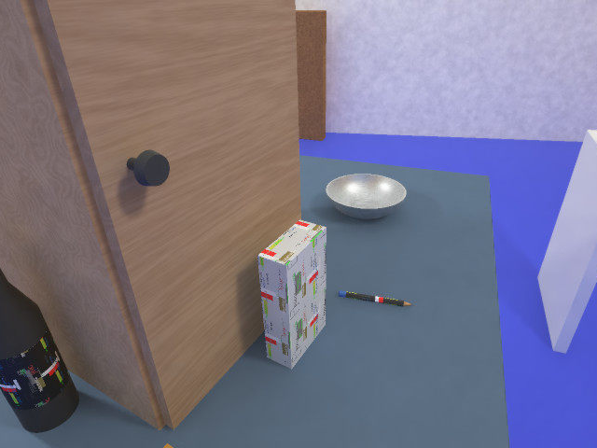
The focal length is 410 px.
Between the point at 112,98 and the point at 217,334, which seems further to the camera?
the point at 217,334

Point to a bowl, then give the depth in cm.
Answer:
[366, 195], 91.5 cm

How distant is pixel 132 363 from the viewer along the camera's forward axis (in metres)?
0.408

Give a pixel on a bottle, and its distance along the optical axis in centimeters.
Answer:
[12, 339], 39.6 centimeters

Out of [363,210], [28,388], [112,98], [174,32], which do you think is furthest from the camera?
[363,210]

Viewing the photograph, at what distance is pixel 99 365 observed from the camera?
18.20 inches

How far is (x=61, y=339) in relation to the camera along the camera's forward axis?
491 mm

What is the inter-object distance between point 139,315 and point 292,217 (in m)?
0.254

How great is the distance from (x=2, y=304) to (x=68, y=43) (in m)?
0.264

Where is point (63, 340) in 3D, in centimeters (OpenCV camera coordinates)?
(-27.4, 13.6, 48.7)

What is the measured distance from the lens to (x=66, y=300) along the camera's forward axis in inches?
16.70

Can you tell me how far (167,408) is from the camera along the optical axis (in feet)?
1.426

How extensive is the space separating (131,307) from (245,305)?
6.76 inches

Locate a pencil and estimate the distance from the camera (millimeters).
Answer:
(373, 299), 621 millimeters

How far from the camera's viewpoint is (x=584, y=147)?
1.626 meters

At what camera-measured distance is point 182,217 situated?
38.4 centimetres

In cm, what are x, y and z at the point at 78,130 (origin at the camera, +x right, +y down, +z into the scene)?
(-15.2, -6.5, 28.7)

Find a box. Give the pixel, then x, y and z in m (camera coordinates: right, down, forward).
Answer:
(293,291), at (-0.006, 0.077, 0.470)

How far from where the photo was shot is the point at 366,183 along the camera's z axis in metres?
0.923

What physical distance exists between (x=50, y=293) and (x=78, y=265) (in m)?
0.102

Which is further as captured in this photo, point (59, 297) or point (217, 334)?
point (217, 334)
